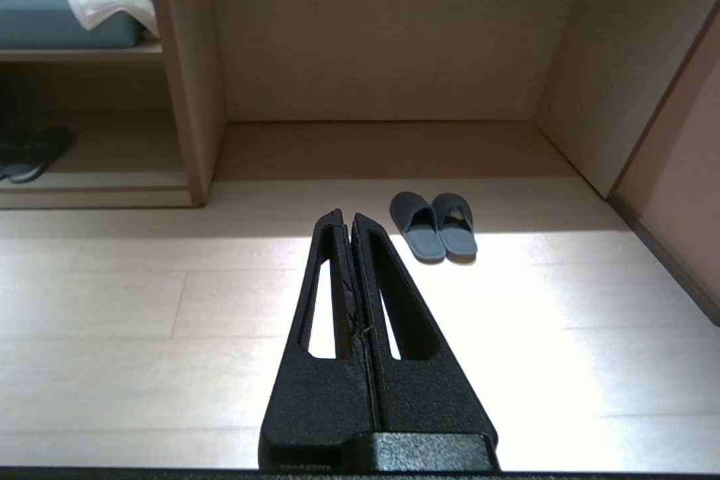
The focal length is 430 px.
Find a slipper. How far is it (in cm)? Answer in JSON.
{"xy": [412, 214], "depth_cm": 111.9}
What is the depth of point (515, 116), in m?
1.633
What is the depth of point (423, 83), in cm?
154.4
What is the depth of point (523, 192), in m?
1.294
